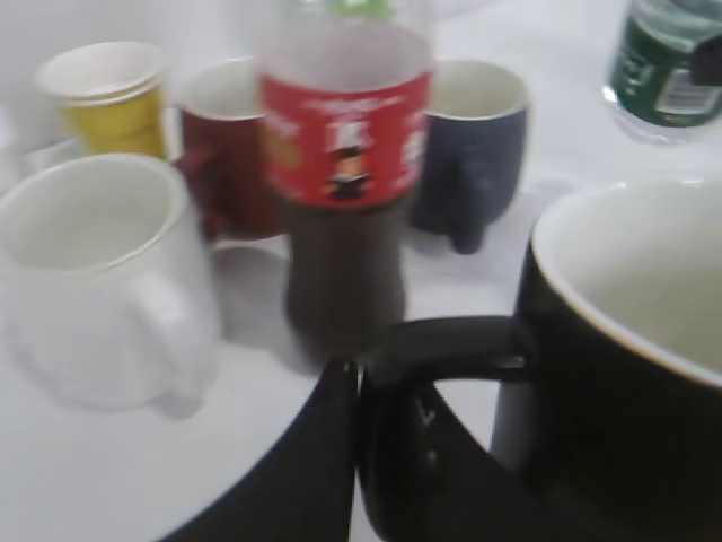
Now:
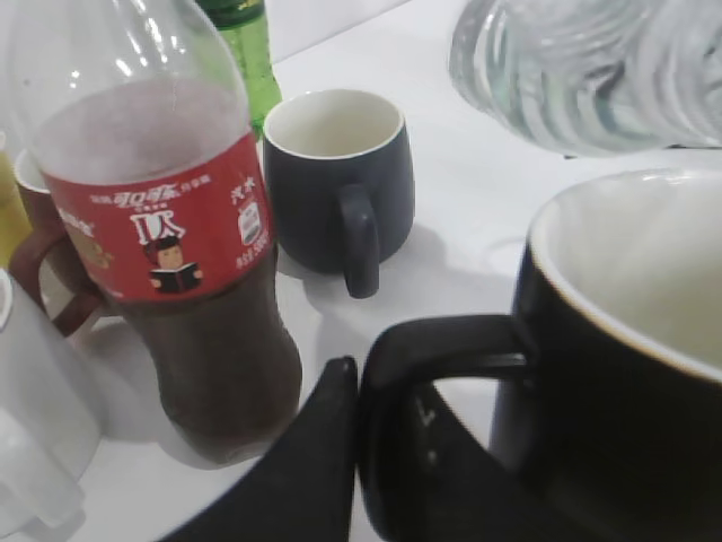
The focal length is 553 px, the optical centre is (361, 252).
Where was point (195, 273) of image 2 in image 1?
[362, 185]
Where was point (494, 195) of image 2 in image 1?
[594, 183]
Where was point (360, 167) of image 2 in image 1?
[483, 131]
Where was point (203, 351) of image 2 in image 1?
[345, 262]
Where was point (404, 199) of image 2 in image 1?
[515, 169]
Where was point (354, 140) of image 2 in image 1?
[470, 110]
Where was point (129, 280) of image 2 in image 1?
[309, 182]
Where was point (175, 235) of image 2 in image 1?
[360, 146]
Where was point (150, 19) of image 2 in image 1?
out of view
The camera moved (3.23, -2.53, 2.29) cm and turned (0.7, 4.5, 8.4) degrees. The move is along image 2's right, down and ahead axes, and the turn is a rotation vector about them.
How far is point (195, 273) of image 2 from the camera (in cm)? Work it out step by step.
In image 1: (362, 185)
Lens distortion: small
Corrected for the turn = (362, 185) rotated by (-0.7, -4.5, -8.4) degrees = (309, 195)
Parallax in x = 309 - 195 = 114 px
Pixels from centre = 309 - 361 = -52 px
Depth = (focal length * move right - pixels from centre * move ahead) / parallax = (553 * 3.23 - (-52) * 2.29) / 114 = (1786.19 - (-119.08)) / 114 = 1905.27 / 114 = 16.7 cm
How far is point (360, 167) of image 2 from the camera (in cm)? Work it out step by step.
In image 1: (483, 131)
Lens distortion: small
Corrected for the turn = (483, 131) rotated by (-0.7, -4.5, -8.4) degrees = (420, 126)
Parallax in x = 420 - 360 = 60 px
Pixels from centre = 420 - 361 = 59 px
Depth = (focal length * move right - pixels from centre * move ahead) / parallax = (553 * 3.23 - 59 * 2.29) / 60 = (1786.19 - 135.11) / 60 = 1651.08 / 60 = 27.5 cm
